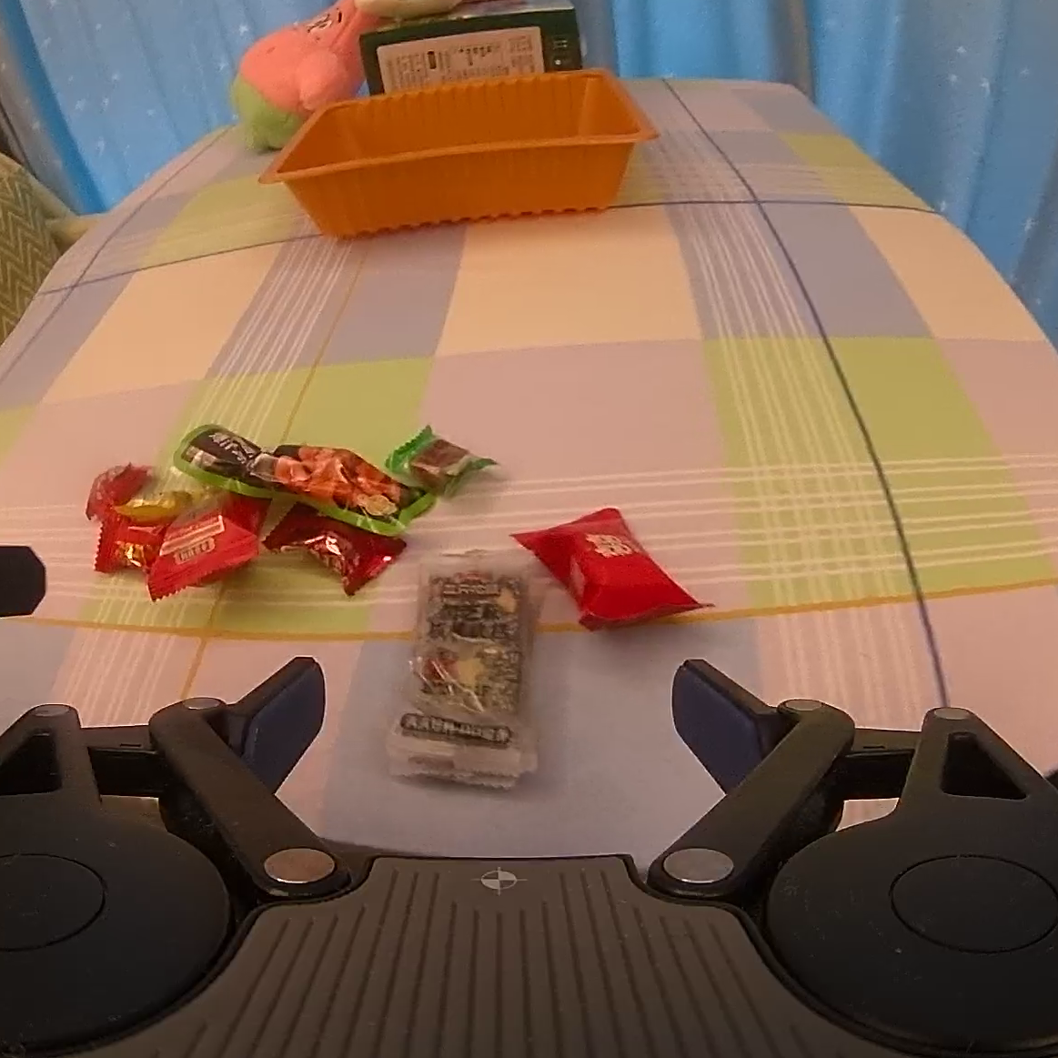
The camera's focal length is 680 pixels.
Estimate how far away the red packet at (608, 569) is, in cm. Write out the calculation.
Physical size ≈ 3.1 cm
Opposite edges: (573, 600), (639, 543)
Size in pixels = √((639 - 573)² + (600 - 543)²) = 87 px
Depth = focal length × physical size / size in pixels = 680 × 3.1 / 87 = 24.2 cm
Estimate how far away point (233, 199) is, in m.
0.585
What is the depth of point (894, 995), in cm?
3.6
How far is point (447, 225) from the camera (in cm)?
47.7
